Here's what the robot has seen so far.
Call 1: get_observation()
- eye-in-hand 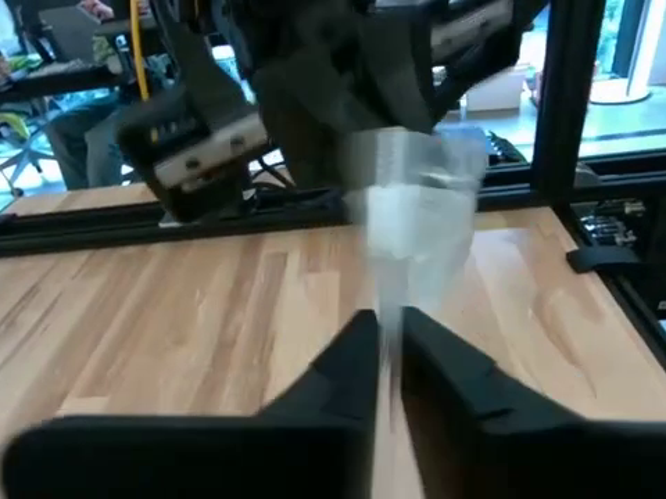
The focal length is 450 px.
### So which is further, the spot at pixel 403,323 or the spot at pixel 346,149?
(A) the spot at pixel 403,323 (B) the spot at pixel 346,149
(B)

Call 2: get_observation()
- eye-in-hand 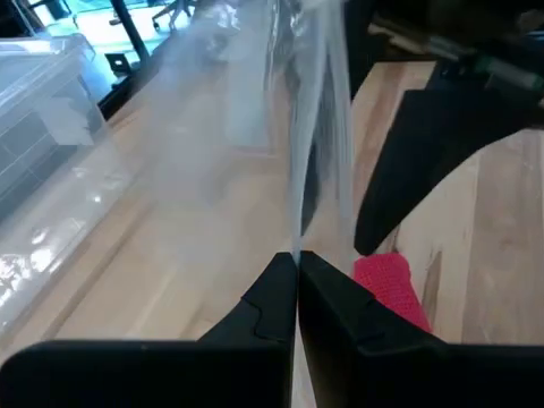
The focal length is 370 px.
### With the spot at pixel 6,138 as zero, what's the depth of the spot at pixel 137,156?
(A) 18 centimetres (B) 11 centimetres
(A)

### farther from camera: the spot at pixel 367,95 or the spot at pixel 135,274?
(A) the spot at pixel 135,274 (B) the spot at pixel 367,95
(B)

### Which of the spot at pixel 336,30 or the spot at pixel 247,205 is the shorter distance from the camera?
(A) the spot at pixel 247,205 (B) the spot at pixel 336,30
(B)

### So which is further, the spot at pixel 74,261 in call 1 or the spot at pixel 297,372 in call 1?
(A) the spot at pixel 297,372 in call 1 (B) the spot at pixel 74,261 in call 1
(B)

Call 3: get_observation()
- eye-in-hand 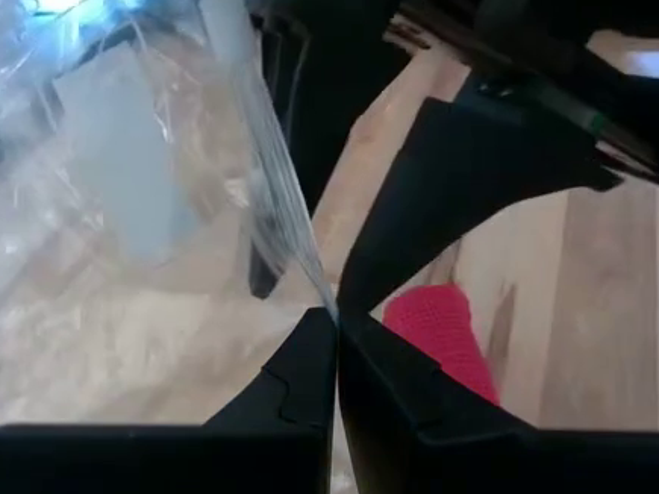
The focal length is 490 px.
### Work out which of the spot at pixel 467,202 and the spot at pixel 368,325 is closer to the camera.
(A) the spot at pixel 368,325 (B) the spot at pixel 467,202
(A)

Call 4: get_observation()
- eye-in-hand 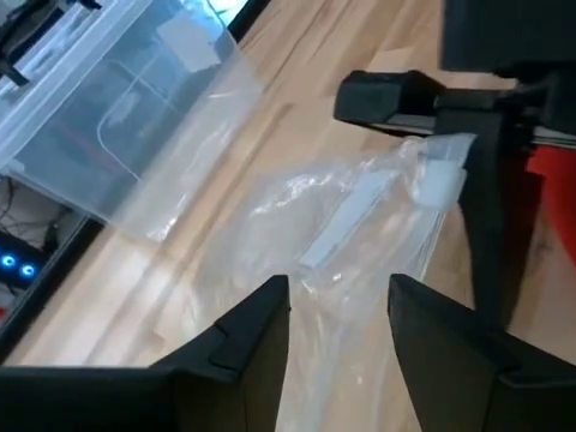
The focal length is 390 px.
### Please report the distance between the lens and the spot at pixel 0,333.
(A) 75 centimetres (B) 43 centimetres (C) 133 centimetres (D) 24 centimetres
(B)

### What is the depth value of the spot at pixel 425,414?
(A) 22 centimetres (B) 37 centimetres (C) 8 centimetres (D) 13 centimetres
(C)

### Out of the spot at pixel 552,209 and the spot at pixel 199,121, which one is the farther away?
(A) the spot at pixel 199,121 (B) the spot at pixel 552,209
(A)

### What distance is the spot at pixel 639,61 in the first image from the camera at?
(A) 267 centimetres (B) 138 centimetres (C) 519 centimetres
(A)

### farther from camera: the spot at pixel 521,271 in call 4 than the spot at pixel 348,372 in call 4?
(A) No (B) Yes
(A)

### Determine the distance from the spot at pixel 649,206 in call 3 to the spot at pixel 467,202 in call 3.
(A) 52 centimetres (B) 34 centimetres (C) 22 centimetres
(C)

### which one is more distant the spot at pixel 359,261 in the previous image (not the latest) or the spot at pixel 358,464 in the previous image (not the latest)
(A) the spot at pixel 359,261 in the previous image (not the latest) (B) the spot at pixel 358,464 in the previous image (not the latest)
(A)

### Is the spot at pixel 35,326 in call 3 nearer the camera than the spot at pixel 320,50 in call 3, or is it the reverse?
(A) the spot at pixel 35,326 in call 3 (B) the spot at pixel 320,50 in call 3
(B)

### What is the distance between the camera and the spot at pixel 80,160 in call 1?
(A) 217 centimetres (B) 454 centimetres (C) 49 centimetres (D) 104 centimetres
(A)

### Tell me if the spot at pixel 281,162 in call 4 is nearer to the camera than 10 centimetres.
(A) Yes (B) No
(B)

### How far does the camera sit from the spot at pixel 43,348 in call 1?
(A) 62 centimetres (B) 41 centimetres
(B)

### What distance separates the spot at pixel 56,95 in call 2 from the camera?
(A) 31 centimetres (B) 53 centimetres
(A)

